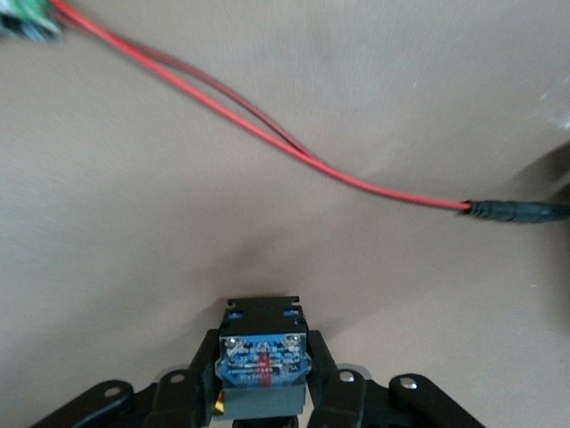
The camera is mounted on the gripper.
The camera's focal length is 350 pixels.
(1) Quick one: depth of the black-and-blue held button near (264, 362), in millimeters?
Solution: 131 mm
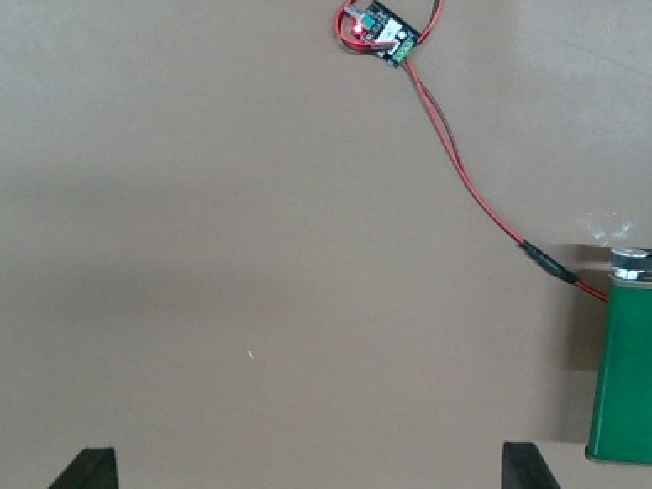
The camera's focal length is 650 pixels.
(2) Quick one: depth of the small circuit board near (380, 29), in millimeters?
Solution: 531 mm
